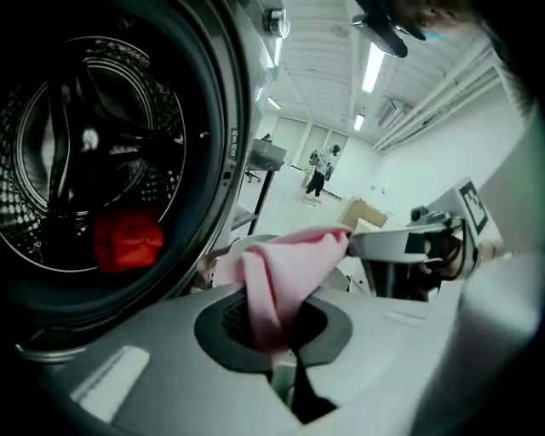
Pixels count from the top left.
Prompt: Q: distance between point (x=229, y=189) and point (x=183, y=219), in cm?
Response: approximately 11.9 cm

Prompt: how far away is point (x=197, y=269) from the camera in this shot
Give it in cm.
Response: approximately 26.3 cm

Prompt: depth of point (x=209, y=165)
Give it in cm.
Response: approximately 20.3 cm

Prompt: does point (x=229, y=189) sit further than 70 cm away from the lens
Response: nope

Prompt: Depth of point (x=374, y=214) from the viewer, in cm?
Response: approximately 178.5 cm

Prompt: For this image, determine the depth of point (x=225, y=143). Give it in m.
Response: approximately 0.204 m

